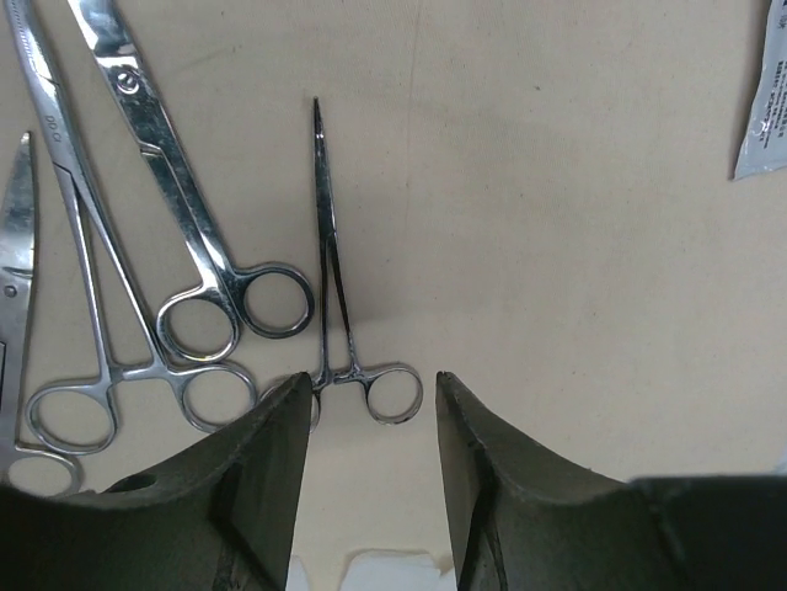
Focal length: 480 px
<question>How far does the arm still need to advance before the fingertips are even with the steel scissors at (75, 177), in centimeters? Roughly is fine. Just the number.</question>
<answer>3</answer>
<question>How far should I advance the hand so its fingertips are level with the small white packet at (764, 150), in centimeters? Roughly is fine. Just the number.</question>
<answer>8</answer>
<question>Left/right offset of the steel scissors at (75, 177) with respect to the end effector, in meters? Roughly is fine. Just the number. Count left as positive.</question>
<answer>+0.08</answer>
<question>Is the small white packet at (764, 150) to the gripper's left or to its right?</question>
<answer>right</answer>
